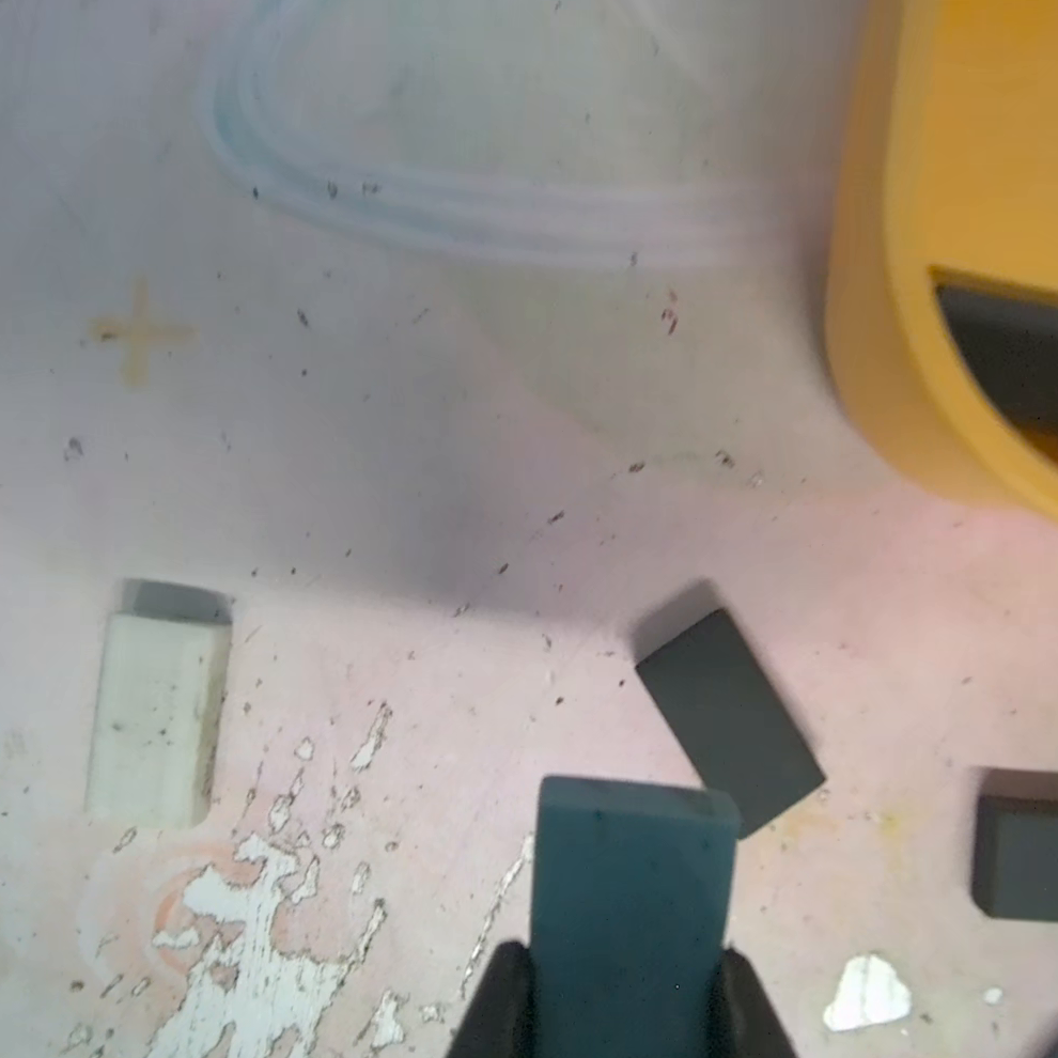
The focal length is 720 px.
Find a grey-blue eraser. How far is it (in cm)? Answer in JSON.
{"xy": [631, 841], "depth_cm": 8.3}
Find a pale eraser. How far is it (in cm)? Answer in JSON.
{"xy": [168, 659], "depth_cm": 16.2}
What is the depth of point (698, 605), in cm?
17.3
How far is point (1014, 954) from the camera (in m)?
0.175
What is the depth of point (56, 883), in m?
0.172
